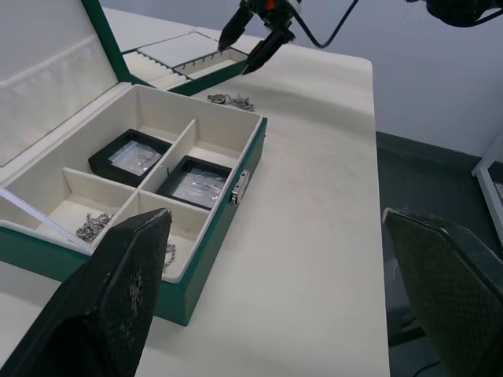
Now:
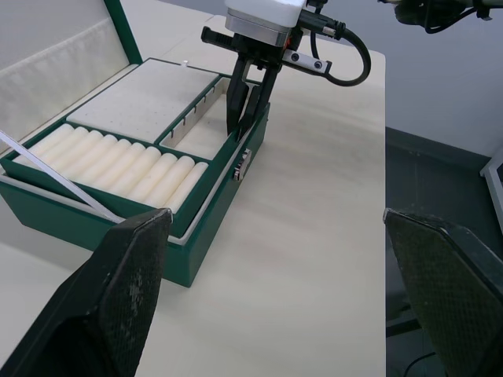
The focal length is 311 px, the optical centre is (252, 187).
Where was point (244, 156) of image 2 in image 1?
[241, 178]
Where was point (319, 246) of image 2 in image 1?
[322, 270]
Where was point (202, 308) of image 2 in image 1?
[202, 346]
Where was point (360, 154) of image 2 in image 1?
[358, 168]
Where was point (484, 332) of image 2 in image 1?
on the gripper
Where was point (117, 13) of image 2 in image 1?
[102, 30]
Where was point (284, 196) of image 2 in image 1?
[283, 217]
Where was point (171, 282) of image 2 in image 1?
[168, 321]
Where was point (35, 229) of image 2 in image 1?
[18, 265]
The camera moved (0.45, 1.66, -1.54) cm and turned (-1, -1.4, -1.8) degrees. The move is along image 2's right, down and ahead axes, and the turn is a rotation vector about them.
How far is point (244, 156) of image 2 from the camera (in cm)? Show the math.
Same point in image 1: (241, 178)
Lens distortion: small
Without the rotation = (241, 178) rotated by (1, 1.4, 1.8) degrees = (249, 172)
Disparity in y = 172 − 156 = 16 px
Pixels from centre = 172 − 187 = -15 px
Depth = (focal length × move down − pixels from centre × move ahead) / disparity = (311 × 1.66 − (-15) × (-1.54)) / 16 = (516.26 − 23.1) / 16 = 493.16 / 16 = 30.8 cm
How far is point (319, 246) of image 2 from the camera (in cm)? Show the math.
Same point in image 1: (322, 270)
Lens distortion: small
Without the rotation = (322, 270) rotated by (1, 1.4, 1.8) degrees = (327, 267)
Disparity in y = 267 − 246 = 21 px
Pixels from centre = 267 − 187 = 80 px
Depth = (focal length × move down − pixels from centre × move ahead) / disparity = (311 × 1.66 − 80 × (-1.54)) / 21 = (516.26 − (-123.2)) / 21 = 639.46 / 21 = 30.5 cm
